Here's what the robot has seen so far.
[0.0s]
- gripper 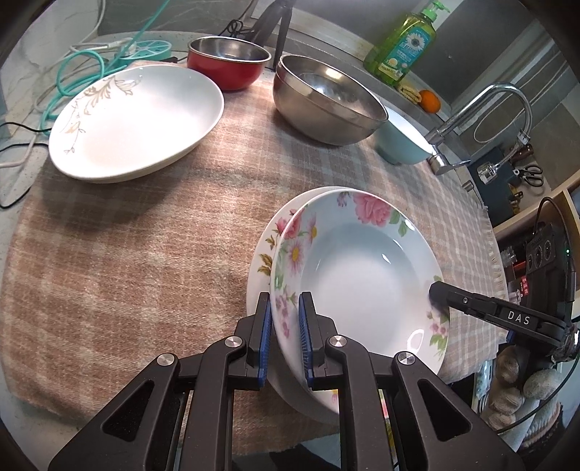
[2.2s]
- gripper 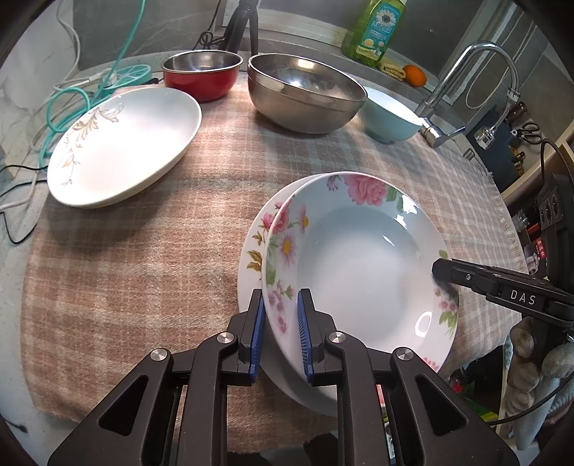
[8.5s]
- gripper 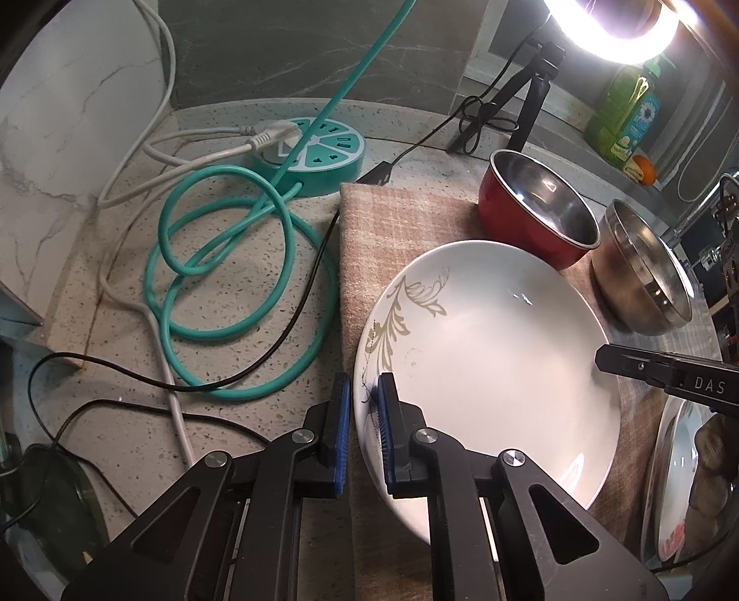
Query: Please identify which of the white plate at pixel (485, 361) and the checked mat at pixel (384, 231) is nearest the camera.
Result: The white plate
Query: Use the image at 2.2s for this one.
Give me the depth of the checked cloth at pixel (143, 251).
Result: About 14.7 cm
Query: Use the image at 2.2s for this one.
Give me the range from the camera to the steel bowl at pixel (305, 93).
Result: About 16.9 cm
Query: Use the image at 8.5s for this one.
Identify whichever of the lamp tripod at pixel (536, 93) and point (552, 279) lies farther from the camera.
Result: The lamp tripod at pixel (536, 93)
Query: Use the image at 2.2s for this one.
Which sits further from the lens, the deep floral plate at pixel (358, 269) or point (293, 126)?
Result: Point (293, 126)
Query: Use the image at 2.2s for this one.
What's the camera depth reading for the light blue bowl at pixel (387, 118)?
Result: About 23.6 cm
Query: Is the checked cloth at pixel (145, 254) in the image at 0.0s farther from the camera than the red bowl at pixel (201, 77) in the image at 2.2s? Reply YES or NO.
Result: NO
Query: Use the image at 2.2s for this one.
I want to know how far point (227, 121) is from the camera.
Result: About 22.8 cm
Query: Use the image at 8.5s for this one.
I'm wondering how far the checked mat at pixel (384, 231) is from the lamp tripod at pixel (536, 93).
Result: About 23.9 cm
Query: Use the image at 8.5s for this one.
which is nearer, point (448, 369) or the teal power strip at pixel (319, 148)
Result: Point (448, 369)
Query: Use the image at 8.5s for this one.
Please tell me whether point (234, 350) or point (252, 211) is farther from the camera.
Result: Point (252, 211)
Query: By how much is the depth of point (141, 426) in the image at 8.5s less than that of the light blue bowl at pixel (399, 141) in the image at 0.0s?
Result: 12.2 cm
